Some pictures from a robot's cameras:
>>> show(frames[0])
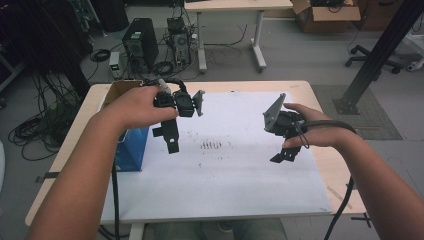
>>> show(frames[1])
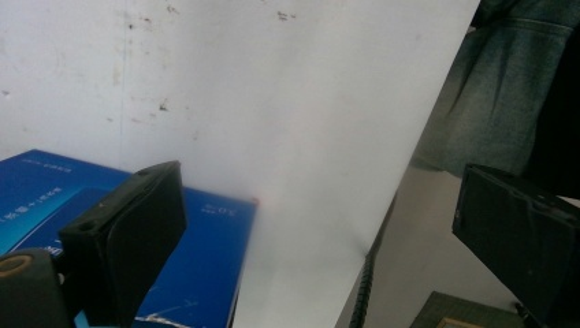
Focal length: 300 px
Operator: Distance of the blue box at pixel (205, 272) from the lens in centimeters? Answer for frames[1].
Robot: Around 22.3 cm.
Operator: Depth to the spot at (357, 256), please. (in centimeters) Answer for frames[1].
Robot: Around 36.0 cm.
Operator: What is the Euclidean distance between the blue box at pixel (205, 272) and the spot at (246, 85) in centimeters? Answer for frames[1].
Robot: Around 17.1 cm.
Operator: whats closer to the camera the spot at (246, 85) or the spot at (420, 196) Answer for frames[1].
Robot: The spot at (246, 85).
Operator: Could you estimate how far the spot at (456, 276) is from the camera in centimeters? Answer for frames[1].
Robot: Around 120.8 cm.
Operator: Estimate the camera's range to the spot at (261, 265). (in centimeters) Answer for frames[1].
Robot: Around 36.7 cm.
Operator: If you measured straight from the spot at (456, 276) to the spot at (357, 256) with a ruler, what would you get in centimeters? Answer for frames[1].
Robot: Around 109.5 cm.
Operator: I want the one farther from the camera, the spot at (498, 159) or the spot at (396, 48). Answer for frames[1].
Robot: The spot at (498, 159).
